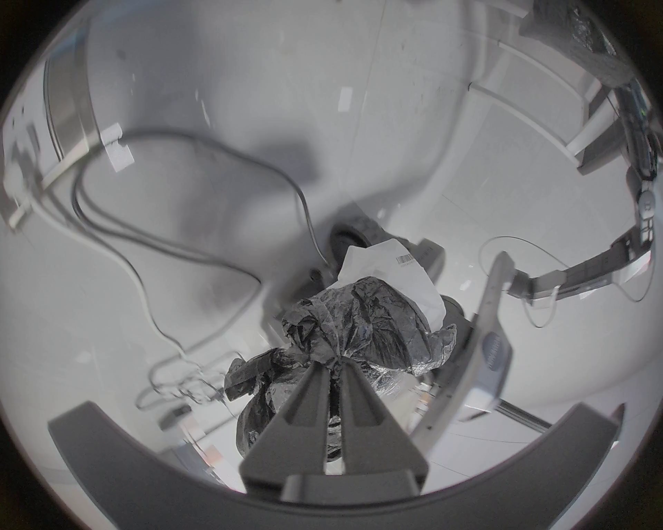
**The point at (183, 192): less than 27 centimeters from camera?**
Yes

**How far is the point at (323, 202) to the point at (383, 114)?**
177 millimeters

